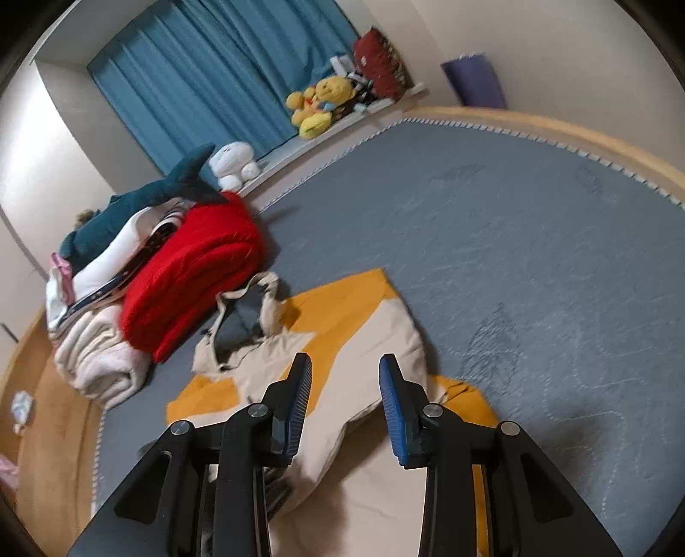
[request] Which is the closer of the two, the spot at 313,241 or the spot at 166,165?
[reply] The spot at 313,241.
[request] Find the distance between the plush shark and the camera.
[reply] 66.8 centimetres.
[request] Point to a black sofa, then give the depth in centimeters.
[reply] No black sofa visible.
